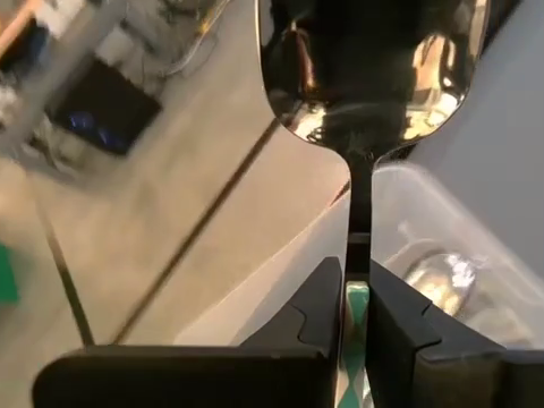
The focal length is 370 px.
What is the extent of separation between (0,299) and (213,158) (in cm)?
177.4

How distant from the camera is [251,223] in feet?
5.247

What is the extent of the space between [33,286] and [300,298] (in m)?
2.999

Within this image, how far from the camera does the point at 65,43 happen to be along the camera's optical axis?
96.01 inches

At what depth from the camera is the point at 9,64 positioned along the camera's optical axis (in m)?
2.402

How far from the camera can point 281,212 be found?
1.517 metres

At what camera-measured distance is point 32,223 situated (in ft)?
9.985

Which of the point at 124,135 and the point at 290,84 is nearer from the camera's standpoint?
the point at 290,84

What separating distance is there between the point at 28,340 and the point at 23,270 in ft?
2.172

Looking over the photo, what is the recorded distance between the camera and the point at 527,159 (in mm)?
225

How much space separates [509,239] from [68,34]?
288.5cm

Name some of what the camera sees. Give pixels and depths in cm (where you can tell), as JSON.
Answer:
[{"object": "teal handle", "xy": [355, 297], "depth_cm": 8.3}, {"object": "spoon", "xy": [370, 68], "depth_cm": 9.4}, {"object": "clear tub", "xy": [426, 210]}]

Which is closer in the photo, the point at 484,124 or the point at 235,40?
the point at 484,124

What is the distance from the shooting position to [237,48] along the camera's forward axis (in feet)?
7.559

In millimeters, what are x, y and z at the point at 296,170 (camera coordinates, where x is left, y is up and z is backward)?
(-108, 142, -1565)

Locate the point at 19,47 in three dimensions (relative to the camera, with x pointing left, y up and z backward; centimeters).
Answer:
(151.3, 94.8, -238.0)

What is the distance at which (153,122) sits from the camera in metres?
2.550

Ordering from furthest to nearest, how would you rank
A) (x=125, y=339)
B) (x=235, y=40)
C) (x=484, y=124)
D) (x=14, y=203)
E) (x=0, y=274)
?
(x=14, y=203) → (x=0, y=274) → (x=235, y=40) → (x=125, y=339) → (x=484, y=124)
